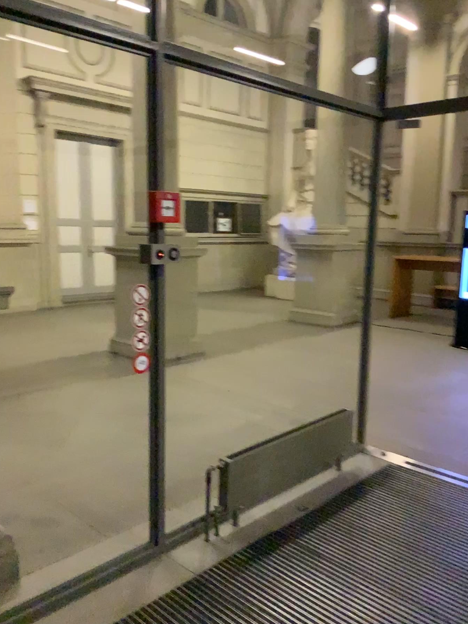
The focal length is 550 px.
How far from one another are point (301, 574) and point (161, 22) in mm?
2534

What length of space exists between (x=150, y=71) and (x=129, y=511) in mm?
2246

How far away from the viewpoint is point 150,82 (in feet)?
7.81

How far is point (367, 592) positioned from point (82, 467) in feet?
6.41

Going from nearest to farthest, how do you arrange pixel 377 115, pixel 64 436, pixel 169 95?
pixel 169 95
pixel 377 115
pixel 64 436

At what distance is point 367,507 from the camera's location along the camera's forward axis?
3196 millimetres

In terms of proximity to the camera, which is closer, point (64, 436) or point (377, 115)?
point (377, 115)

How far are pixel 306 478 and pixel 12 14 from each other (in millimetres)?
2854

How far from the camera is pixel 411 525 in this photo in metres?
3.01

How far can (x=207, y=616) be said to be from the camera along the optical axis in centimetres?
225

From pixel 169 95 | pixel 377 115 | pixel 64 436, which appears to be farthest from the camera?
pixel 64 436

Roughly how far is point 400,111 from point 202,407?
2785 mm

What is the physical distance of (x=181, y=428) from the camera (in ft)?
14.1

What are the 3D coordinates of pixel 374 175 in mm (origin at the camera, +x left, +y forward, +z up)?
(-949, 3741, 918)

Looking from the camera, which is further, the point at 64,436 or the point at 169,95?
the point at 64,436

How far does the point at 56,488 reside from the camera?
3.26 m

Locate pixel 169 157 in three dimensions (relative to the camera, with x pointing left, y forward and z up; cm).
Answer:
(29, 249, 70)

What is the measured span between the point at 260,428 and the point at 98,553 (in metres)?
2.15

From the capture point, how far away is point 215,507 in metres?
2.83

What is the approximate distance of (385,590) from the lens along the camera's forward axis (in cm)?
245

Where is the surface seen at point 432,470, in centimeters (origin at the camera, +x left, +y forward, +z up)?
(-132, 370, -105)

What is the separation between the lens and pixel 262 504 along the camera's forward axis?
10.2 ft
